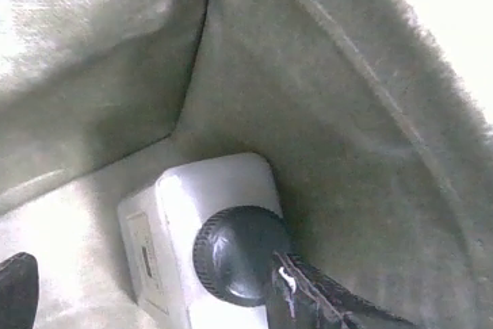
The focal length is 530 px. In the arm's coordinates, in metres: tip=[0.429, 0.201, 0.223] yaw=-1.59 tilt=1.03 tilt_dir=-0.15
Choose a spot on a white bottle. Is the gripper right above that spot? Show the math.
White bottle: pixel (178, 232)
Where the gripper would land: (91, 269)
Gap right in the image ≈ 0.018 m
Gap up in the image ≈ 0.011 m
Image right, in the arm's axes = (cos(yaw), sin(yaw)) = (cos(-1.59), sin(-1.59)) = (-0.019, -1.000)
Image up, in the arm's axes = (-sin(yaw), cos(yaw)) = (1.000, -0.019)
Move = gap right × image right + gap up × image up = 0.018 × (-0.019, -1.000) + 0.011 × (1.000, -0.019) = (0.011, -0.018) m
New position = tip + move = (0.429, 0.201) + (0.011, -0.018) = (0.440, 0.183) m
Distance to move = √(0.011² + (-0.018)²) = 0.021 m
Lined up (within 0.02 m)? 0.021 ≥ 0.02, so no
